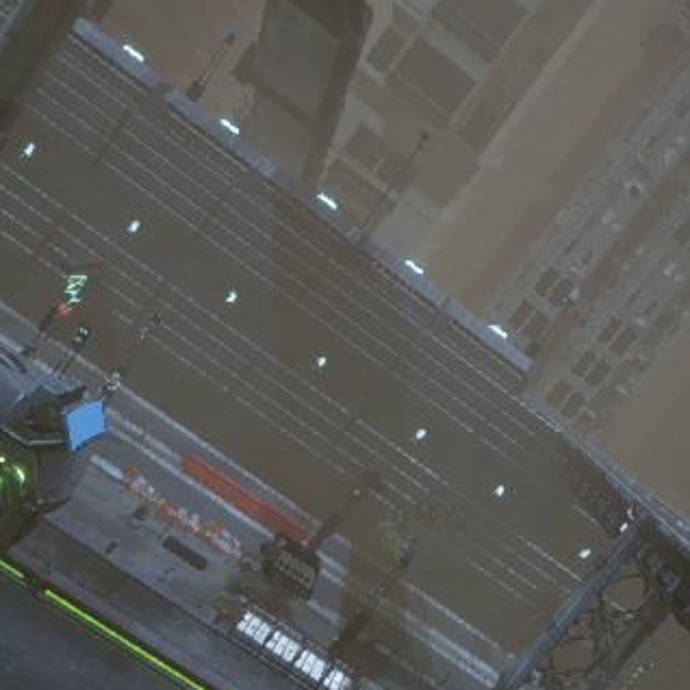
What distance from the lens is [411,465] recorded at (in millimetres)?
37437

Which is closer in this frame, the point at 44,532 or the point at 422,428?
the point at 44,532

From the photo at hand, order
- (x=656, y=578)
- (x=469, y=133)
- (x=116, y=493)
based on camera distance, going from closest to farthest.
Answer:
(x=656, y=578) < (x=116, y=493) < (x=469, y=133)

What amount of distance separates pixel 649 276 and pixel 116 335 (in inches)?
1426

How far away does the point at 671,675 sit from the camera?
3760cm

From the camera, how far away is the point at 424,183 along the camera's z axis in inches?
2167

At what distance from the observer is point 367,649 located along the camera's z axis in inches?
1080

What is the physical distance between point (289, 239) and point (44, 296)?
13.1 meters

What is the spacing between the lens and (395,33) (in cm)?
5483

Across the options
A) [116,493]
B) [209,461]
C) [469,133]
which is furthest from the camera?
[469,133]

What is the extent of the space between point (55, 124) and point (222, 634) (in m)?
26.7

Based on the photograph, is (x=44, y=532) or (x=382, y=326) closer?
(x=44, y=532)

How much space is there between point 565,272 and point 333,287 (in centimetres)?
2103

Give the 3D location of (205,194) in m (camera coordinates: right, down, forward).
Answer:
(-6.88, -7.47, 36.82)

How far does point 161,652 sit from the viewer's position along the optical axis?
854 inches

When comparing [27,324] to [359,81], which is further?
[359,81]

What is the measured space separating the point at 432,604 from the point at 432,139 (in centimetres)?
3601

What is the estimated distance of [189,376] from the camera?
37820 millimetres

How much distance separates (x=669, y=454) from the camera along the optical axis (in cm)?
6541

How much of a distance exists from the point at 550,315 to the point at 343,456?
21.1m

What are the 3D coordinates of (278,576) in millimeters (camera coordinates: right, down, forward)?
(-2377, 8694, 25675)

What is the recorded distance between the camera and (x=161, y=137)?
36.7 metres

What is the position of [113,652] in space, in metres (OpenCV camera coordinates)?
(-7.03, 9.54, 21.57)
